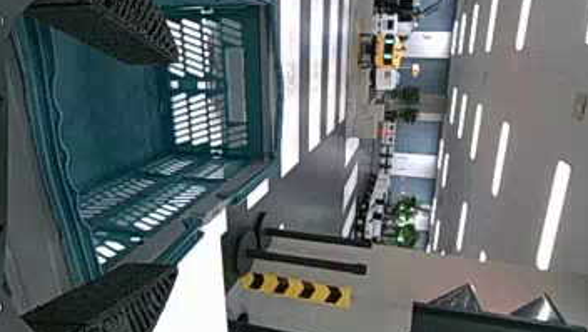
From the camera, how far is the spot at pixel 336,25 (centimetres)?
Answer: approx. 501.2 centimetres
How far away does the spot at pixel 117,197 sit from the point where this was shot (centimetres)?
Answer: approx. 35.7 centimetres
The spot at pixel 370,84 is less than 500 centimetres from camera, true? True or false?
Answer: false
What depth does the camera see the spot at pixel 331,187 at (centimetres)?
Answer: approx. 585.0 centimetres
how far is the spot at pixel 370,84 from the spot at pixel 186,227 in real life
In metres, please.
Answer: approx. 8.850 metres
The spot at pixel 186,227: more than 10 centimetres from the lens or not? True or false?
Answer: true
